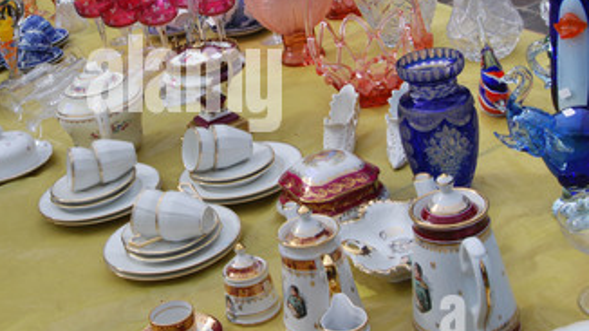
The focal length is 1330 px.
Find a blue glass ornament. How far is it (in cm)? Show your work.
Pixel: (438, 116)
Edges: (425, 49), (456, 185)
Size in pixels = sqrt((456 - 425)^2 + (185 - 49)^2) = 139 px
Physical size: about 18.7 cm
Depth = focal length * physical size / size in pixels = 1330 * 18.7 / 139 = 178.9 cm
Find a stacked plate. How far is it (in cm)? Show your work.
Pixel: (170, 254)
Edges: (107, 263), (239, 236)
Size in pixels = sqrt((239 - 107)^2 + (263 - 236)^2) = 135 px
Physical size: about 18.5 cm
Depth = focal length * physical size / size in pixels = 1330 * 18.5 / 135 = 182.3 cm
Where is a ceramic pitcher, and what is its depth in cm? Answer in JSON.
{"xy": [459, 277], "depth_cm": 150.3}
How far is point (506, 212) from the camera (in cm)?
178.3
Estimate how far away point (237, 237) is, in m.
1.846
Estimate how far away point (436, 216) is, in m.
1.510
